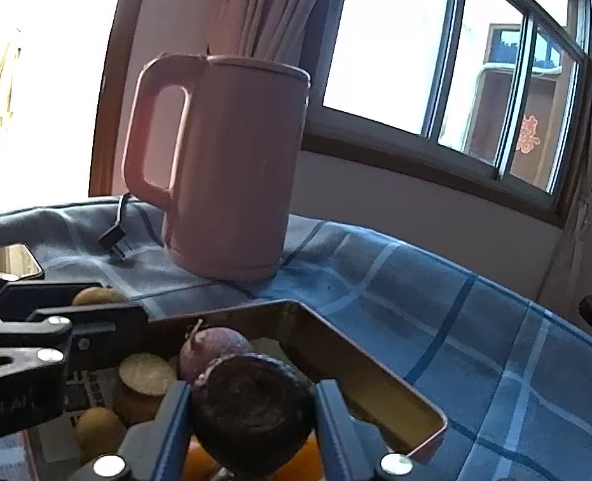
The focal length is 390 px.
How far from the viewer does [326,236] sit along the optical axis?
49.2 cm

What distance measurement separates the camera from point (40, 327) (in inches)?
3.86

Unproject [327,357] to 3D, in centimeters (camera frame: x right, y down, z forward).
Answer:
(2.3, 8.1, 26.2)

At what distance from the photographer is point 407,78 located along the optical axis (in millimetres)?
1372

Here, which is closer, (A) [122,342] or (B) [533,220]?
(A) [122,342]

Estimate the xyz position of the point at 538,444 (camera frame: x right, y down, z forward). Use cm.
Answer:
(20.0, 15.1, 23.4)

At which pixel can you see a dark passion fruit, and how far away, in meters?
[252, 415], 0.100 meters

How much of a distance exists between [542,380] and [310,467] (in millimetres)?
286

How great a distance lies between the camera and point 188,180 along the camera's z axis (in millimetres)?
381

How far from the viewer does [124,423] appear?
17.9cm

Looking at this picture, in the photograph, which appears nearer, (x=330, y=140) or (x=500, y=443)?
(x=500, y=443)

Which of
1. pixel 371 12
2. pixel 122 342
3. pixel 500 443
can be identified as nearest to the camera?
pixel 122 342

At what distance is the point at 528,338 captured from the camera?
34.9 cm

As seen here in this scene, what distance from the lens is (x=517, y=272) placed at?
1.94 meters

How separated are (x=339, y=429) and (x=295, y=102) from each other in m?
0.34

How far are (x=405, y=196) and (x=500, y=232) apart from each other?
0.69 meters

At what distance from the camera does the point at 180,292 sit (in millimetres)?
331

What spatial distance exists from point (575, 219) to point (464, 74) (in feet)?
3.90
